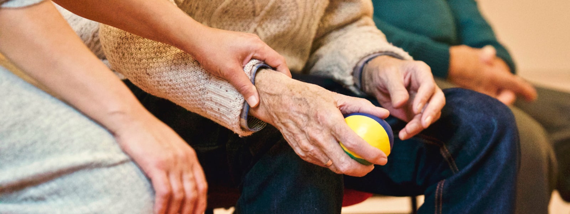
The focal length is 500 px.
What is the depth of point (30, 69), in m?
0.495
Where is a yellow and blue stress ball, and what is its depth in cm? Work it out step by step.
Location: (370, 133)
Endpoints: (346, 115), (391, 150)
Apparent size = sqrt((391 - 346)^2 + (150 - 115)^2) = 57 px
Physical size ≈ 6.2 cm
Depth = focal length * physical size / apparent size = 500 * 6.2 / 57 = 54.4 cm
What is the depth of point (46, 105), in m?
0.490
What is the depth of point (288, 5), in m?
0.722
